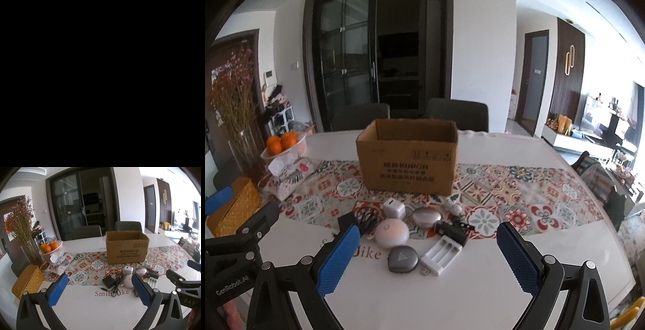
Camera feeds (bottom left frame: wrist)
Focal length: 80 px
Give an estimate of the distance between the puck at x=128, y=281 and the black power adapter at x=109, y=281.
I get 8.6 centimeters.

The black power adapter at x=109, y=281 width?
5.0 centimeters or so.

How far does the black power adapter at x=109, y=281 lie from the point of view of this shot?
The black power adapter at x=109, y=281 sits about 32.5 centimeters away.

